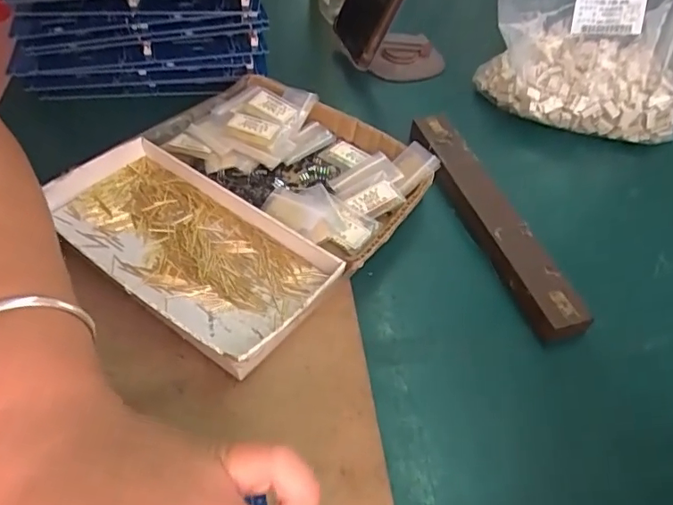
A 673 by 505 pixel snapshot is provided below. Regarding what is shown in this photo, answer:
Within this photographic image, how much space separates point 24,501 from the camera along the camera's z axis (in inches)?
6.41

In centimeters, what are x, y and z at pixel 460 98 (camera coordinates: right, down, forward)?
(11.8, -14.7, 50.2)

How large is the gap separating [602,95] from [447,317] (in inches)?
9.61

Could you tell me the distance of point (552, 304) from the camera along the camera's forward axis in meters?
0.316

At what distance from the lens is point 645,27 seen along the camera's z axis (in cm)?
39.5

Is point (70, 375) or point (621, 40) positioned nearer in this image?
point (70, 375)

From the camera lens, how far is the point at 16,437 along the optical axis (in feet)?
0.580

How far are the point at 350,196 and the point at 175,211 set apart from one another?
0.119 metres

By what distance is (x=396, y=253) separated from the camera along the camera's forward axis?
35.5 centimetres

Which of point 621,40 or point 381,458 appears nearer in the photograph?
point 381,458

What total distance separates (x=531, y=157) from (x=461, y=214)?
13.5cm

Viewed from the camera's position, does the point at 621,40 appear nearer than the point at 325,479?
No

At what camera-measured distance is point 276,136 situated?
384 mm

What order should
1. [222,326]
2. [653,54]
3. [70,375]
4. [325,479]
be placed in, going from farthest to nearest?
[653,54] > [222,326] > [325,479] > [70,375]

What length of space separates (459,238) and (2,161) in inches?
10.90

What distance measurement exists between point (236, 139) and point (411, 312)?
179mm

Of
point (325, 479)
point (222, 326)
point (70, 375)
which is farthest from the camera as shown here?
point (222, 326)

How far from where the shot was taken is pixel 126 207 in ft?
1.172

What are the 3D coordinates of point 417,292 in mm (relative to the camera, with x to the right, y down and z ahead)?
(51, 25, 334)

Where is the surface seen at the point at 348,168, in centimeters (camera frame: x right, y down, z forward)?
(0.9, -6.2, 38.7)

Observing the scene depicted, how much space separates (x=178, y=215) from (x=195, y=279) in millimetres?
58

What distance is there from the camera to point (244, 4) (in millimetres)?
425

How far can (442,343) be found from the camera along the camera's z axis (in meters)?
0.312
